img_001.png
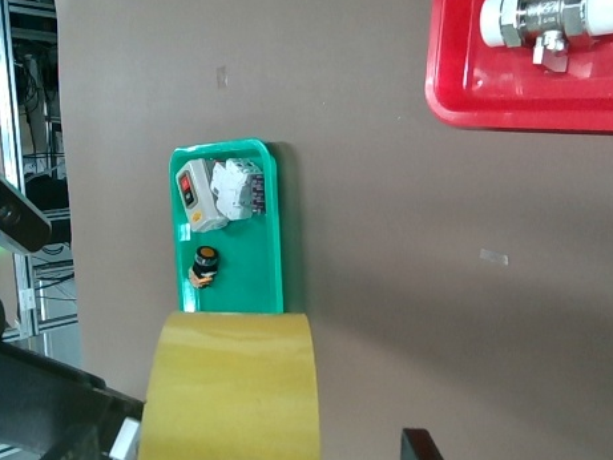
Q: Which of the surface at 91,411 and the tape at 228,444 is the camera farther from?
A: The surface at 91,411
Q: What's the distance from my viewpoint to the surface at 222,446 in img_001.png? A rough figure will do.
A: 14 centimetres
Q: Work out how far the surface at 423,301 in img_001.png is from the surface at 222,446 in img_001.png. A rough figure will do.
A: 44 centimetres
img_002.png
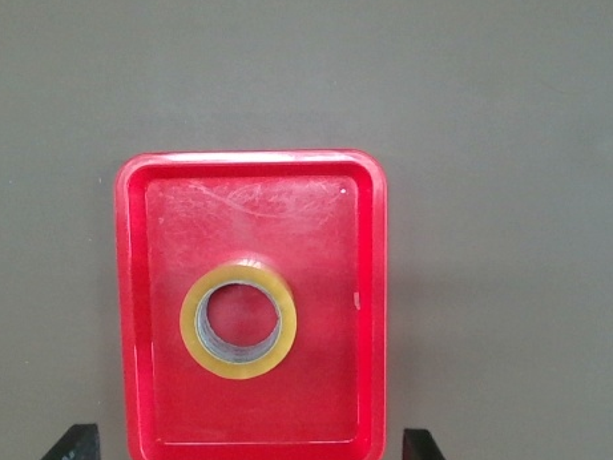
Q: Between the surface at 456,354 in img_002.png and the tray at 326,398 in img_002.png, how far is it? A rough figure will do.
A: 15 centimetres
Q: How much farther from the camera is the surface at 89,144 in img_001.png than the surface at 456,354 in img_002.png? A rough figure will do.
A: 61 centimetres
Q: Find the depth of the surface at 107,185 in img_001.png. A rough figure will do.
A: 111 centimetres
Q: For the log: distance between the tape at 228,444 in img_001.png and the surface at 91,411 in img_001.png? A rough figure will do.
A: 10 centimetres
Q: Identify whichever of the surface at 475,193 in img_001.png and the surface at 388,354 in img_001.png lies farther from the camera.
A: The surface at 388,354 in img_001.png
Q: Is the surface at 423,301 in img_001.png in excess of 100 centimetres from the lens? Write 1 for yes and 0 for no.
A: 0
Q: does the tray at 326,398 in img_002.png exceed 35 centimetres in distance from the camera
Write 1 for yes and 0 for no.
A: 1
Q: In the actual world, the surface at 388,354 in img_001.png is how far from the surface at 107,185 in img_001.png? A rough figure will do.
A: 78 centimetres
